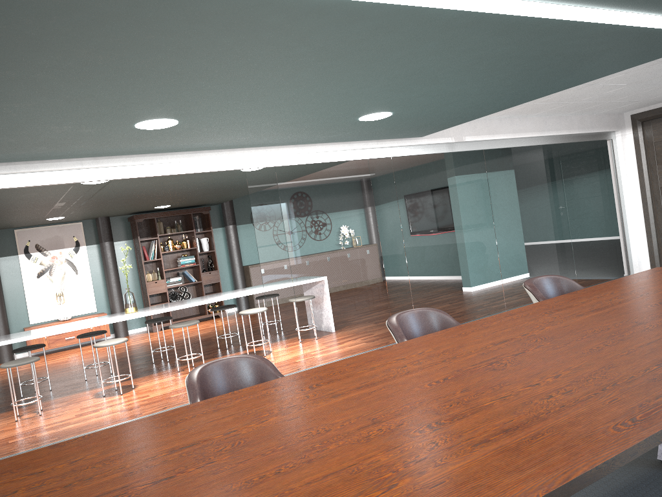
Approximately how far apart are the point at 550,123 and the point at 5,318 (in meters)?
8.21

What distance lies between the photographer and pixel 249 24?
2027 millimetres

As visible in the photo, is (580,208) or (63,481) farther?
(580,208)

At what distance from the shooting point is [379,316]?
545 cm

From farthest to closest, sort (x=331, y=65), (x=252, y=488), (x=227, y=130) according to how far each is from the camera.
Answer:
(x=227, y=130) → (x=331, y=65) → (x=252, y=488)

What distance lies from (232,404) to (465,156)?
15.4 ft

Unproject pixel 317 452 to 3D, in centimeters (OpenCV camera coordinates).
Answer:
(-3, 53, 149)

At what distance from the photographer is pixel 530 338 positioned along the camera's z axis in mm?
2354

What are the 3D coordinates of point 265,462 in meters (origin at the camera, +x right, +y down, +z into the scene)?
(-0.17, 0.55, 1.48)

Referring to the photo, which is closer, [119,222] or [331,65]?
[331,65]

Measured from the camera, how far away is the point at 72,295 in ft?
30.9

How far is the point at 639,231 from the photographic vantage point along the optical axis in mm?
7520

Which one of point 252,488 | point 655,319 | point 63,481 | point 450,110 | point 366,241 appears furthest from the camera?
point 366,241

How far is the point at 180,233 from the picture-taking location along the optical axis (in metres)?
9.97

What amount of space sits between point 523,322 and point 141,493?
6.20ft

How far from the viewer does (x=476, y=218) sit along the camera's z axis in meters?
6.15

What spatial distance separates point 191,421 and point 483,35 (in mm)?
2042

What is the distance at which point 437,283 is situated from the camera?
5.83 meters

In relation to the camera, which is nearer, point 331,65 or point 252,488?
point 252,488

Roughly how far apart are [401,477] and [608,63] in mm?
3225

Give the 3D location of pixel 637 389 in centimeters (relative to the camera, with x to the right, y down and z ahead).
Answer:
(85, 39, 159)

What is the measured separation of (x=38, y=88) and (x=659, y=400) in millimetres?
2488

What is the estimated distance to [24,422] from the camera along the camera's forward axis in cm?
503
